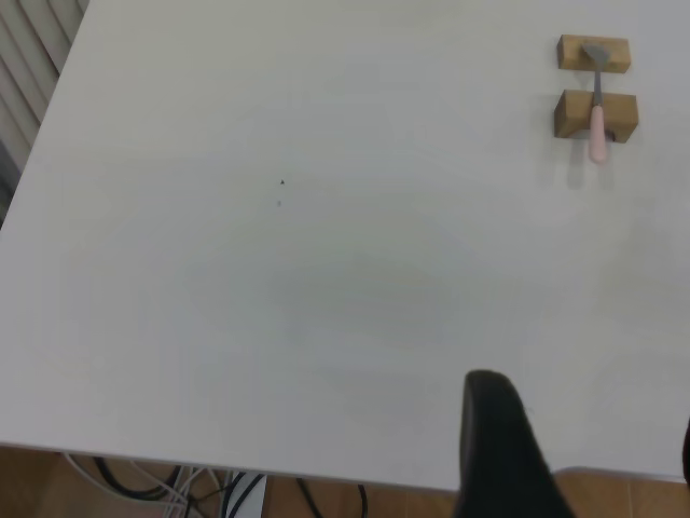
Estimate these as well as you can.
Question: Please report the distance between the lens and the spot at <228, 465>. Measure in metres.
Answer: It's about 0.468 metres away.

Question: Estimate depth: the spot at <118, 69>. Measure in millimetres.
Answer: Close to 620 millimetres.

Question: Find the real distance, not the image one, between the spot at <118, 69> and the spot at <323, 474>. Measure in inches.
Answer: Somewhere around 16.3 inches.

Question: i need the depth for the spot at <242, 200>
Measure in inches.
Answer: Somewhere near 22.0 inches.

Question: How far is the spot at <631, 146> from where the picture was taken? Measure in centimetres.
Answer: The depth is 58.3 centimetres.

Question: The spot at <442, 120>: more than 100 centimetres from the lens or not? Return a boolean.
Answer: False

